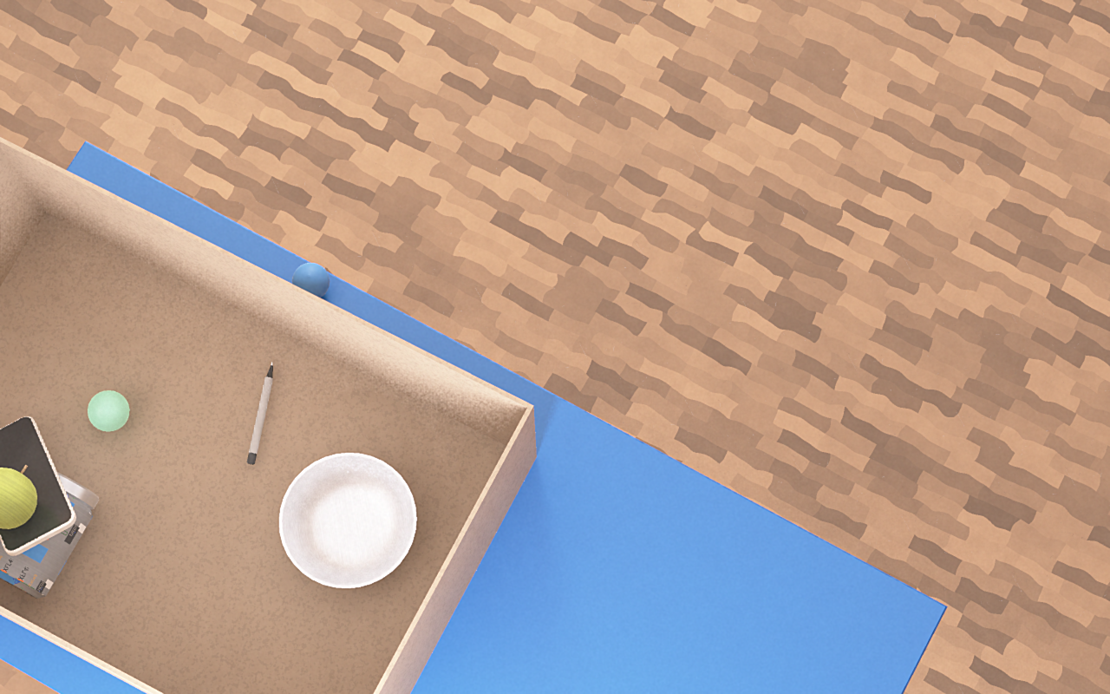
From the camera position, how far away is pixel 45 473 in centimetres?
214.1

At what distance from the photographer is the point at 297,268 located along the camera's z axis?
225.1 centimetres

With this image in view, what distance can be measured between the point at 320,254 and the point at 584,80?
19.17 inches

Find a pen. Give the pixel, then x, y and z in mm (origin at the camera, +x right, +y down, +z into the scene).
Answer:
(260, 416), at (-308, 73, 2226)

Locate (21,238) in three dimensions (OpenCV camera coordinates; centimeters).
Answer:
(-56.9, -11.6, 226.7)

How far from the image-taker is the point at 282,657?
2.166m

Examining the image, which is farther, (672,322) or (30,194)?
(672,322)

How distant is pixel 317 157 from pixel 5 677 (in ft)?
2.922

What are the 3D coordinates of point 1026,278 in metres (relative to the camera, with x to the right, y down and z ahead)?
(0.704, -0.103, 3.175)

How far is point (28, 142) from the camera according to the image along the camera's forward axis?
3.240 m

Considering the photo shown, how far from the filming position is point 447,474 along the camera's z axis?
221.7 cm

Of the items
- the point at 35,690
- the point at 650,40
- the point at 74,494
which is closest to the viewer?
the point at 74,494

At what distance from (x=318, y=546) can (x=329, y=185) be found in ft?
3.695

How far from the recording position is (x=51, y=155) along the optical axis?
10.611 feet

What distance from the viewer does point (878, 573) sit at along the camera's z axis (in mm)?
2190

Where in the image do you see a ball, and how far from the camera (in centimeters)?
(108, 410), 219.5 centimeters

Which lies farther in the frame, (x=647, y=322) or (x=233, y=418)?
(x=647, y=322)

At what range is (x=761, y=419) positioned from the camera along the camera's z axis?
10.229 feet

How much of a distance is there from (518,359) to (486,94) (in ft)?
1.388
